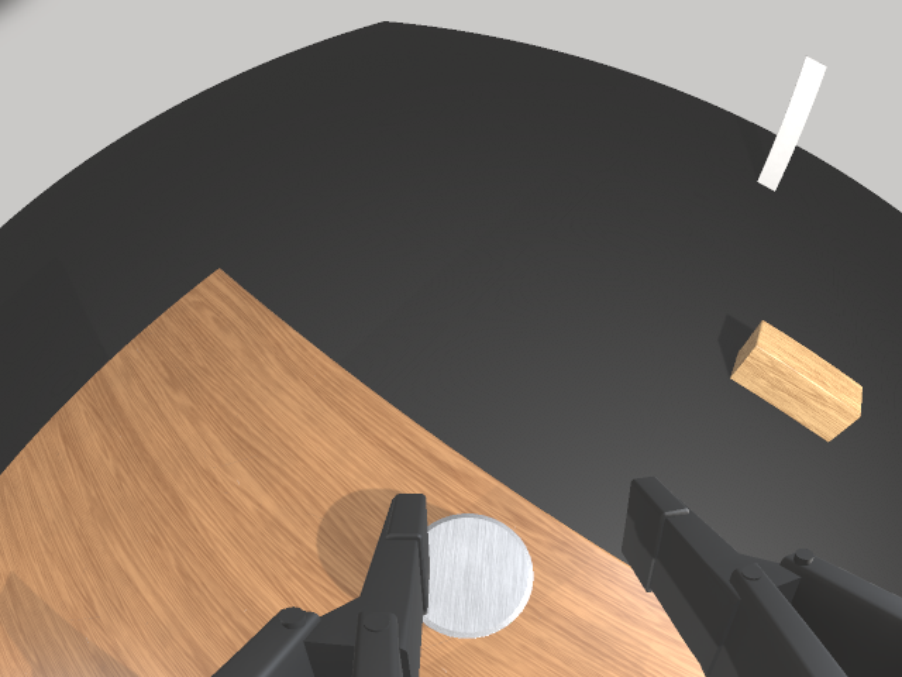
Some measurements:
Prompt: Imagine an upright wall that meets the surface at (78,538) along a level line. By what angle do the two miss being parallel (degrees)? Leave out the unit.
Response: 90

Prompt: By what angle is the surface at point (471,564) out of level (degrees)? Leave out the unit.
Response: 0

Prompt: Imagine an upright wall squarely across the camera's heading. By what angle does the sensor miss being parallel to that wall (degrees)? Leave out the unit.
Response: 53

